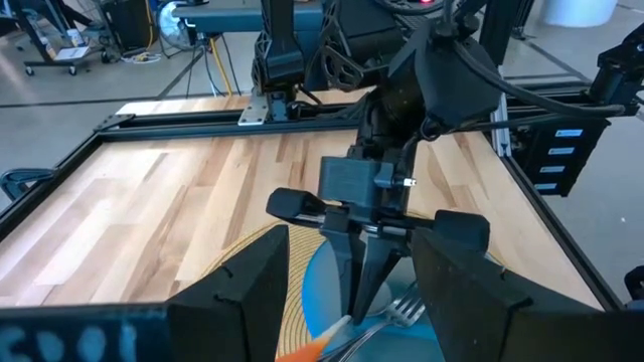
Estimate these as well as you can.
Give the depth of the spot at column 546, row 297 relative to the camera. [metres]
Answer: Estimated at 0.063 m.
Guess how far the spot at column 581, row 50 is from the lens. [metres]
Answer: It's roughly 2.877 m from the lens.
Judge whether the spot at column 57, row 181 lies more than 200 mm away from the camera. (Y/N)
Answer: Y
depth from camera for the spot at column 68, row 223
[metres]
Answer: About 0.460 m.
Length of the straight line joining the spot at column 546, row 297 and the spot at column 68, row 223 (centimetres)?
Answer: Looks like 57.0 cm.
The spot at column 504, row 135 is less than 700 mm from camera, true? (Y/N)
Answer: Y
